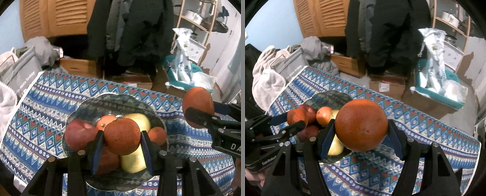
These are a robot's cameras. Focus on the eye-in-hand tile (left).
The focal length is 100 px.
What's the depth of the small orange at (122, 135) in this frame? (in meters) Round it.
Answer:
about 0.10 m
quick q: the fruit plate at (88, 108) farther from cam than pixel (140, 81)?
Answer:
no
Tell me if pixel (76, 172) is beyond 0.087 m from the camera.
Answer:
no
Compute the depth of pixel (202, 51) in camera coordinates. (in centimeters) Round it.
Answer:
about 56 cm
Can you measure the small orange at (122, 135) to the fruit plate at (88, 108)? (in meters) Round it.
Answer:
about 0.19 m
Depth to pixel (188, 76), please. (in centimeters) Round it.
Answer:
about 53 cm
